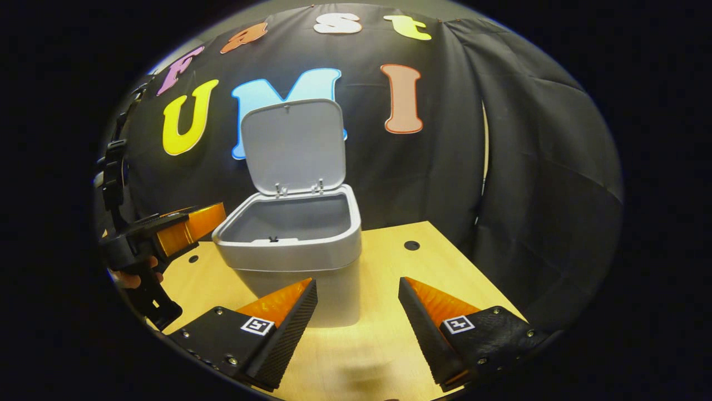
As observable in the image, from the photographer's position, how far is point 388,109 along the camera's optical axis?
1.448ft

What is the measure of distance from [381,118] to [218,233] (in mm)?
510

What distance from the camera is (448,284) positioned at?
1.359ft

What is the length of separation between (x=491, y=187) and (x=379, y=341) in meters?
0.711

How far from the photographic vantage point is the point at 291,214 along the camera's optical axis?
0.333 m

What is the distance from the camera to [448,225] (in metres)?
0.751

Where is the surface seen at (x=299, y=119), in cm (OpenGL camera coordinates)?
(-8.0, 16.8, -23.1)

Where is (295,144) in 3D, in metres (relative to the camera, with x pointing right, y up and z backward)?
(-0.090, 0.132, -0.258)

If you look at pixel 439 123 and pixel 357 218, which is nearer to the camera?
pixel 357 218

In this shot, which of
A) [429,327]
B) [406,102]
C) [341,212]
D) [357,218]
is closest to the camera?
[429,327]

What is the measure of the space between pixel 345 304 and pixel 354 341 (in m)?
0.128

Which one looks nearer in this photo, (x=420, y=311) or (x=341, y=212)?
(x=420, y=311)

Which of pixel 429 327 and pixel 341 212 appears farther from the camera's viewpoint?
pixel 341 212

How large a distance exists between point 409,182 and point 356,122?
29.9 centimetres

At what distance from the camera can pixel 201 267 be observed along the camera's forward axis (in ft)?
1.459

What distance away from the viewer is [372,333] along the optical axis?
0.306 meters

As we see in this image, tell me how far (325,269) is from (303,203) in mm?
165

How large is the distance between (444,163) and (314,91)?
0.506m

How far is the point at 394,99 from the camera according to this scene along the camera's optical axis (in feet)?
1.393

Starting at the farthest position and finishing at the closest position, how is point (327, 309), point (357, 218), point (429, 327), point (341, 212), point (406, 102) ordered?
point (406, 102)
point (341, 212)
point (327, 309)
point (357, 218)
point (429, 327)

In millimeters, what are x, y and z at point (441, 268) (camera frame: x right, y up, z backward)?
(262, -167, -478)

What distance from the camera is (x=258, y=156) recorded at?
0.830 feet

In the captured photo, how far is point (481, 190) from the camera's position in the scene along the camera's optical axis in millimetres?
652
